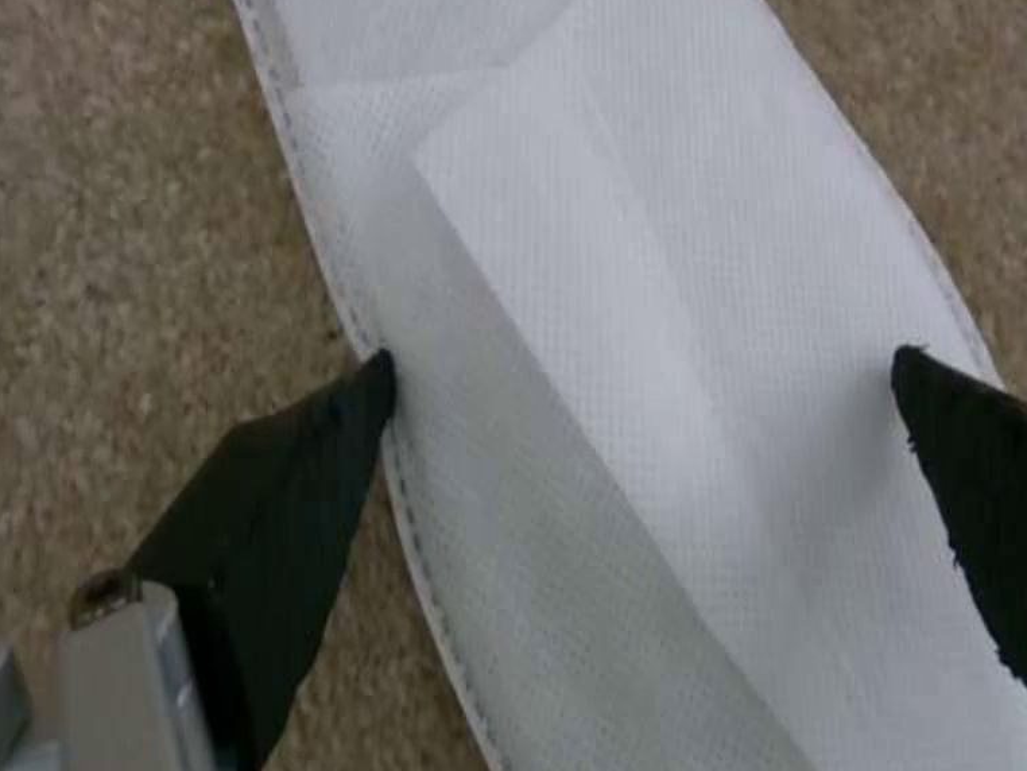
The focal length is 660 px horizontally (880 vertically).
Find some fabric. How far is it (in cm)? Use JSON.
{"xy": [643, 276], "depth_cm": 13.4}
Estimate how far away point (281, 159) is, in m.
0.126
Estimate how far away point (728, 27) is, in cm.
14.8
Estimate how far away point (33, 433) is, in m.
0.106
